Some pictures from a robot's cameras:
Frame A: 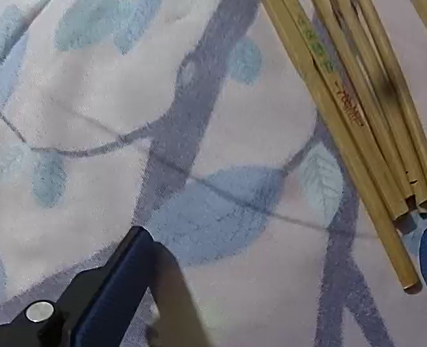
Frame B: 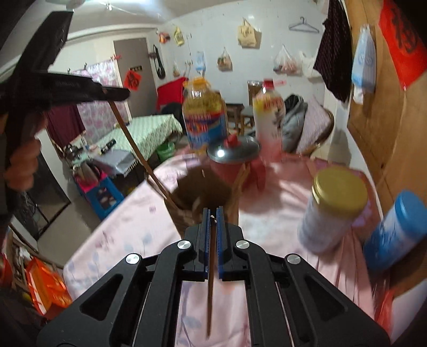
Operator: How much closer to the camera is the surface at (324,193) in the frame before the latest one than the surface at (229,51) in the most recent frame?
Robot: 186 cm
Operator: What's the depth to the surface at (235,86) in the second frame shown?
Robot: 232 cm
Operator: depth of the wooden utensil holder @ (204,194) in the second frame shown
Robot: 34 cm
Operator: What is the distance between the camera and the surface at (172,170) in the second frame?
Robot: 65 cm
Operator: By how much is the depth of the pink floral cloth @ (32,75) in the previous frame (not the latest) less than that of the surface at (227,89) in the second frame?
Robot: 227 cm
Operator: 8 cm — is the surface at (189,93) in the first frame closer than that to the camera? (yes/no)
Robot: No
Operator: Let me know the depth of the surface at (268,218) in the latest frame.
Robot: 42 cm
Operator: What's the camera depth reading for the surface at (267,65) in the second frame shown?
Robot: 190 cm
